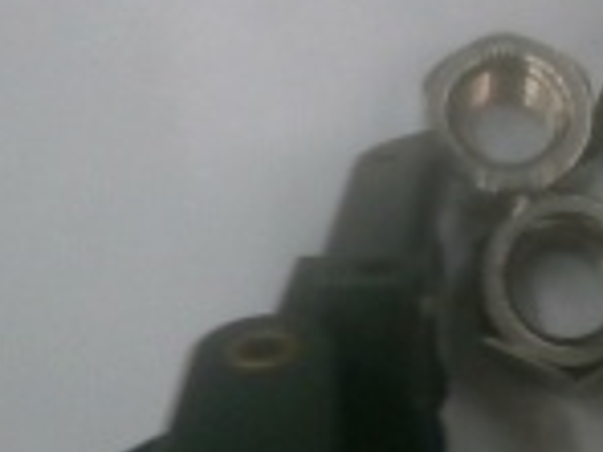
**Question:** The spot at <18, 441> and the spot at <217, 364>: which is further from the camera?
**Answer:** The more distant is the spot at <18, 441>.

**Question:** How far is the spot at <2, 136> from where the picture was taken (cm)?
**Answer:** The depth is 12.9 centimetres.

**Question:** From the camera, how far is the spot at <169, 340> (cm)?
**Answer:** Looks like 11.6 centimetres.

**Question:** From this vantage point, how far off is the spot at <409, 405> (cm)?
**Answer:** Somewhere near 7.4 centimetres.

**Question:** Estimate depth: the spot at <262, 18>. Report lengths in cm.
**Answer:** The depth is 12.8 centimetres.

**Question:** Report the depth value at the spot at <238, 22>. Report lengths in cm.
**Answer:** 12.9 centimetres from the camera.

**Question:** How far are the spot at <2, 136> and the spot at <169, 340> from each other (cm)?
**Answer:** That's roughly 3.8 centimetres.

